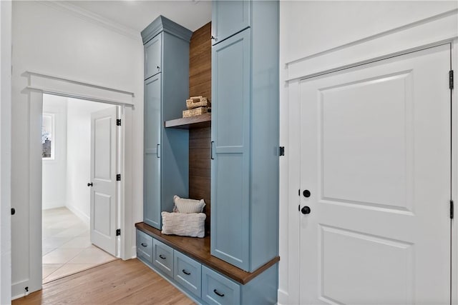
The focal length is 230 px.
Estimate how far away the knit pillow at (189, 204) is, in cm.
261.3
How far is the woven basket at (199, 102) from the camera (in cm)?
247.1
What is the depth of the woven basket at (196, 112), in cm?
243.9
